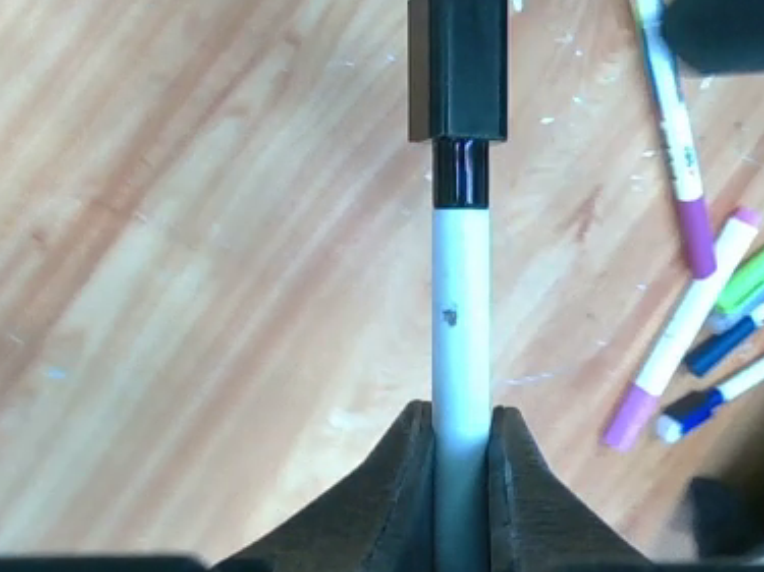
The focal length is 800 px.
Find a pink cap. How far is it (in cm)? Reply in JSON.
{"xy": [638, 406], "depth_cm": 36.0}
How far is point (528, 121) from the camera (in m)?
0.273
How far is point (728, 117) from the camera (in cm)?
32.9
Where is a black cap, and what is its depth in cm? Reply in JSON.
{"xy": [457, 19], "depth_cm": 11.6}
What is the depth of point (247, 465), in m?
0.266
